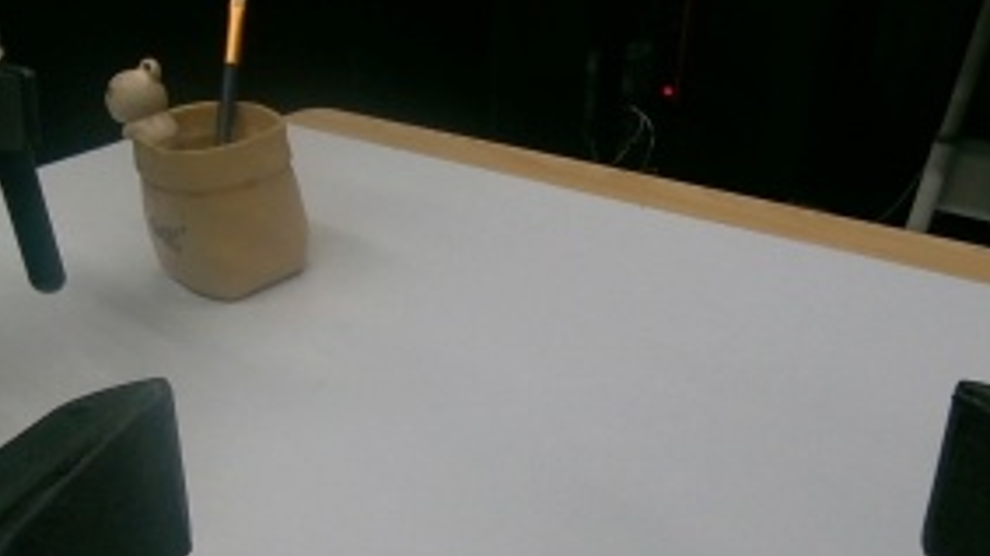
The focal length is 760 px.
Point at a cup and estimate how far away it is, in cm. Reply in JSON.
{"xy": [222, 190], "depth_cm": 34.2}
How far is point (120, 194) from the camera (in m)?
0.498
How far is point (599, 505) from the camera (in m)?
0.249
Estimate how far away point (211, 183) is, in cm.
33.8
